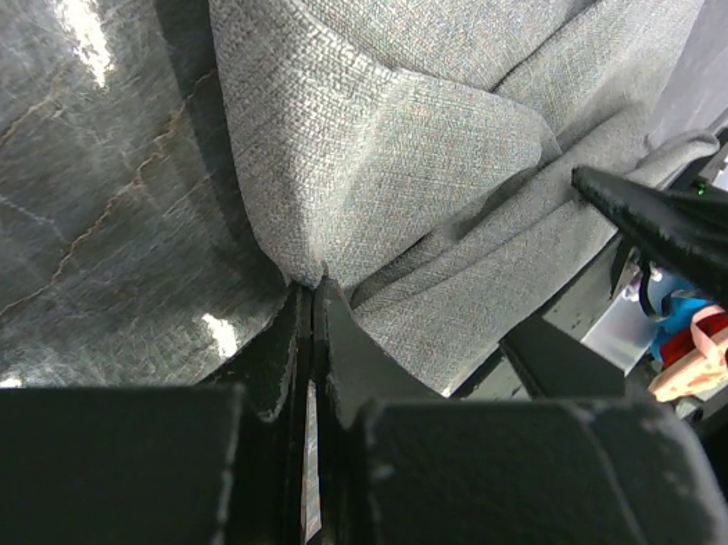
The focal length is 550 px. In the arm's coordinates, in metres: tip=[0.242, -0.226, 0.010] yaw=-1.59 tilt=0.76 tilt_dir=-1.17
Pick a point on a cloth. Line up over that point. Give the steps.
Cloth: pixel (433, 49)
Spot straight below the gripper: (303, 283)
Offset right in the picture ≈ 0.040 m
Offset up in the picture ≈ 0.059 m
Picture right, in the arm's axes = (cos(yaw), sin(yaw)) = (cos(-1.59), sin(-1.59)) = (-0.019, -1.000)
Picture up, in the arm's axes = (-sin(yaw), cos(yaw)) = (1.000, -0.019)
Move = offset right · picture right + offset up · picture up = 0.040 · (-0.019, -1.000) + 0.059 · (1.000, -0.019) = (0.058, -0.041) m
Goal = tip + move = (0.242, -0.226) + (0.058, -0.041) = (0.300, -0.267) m
Length of the move = √(0.058² + (-0.041)²) = 0.071 m
Lined up before the move (within 0.02 m)? 0.071 ≥ 0.02, so no
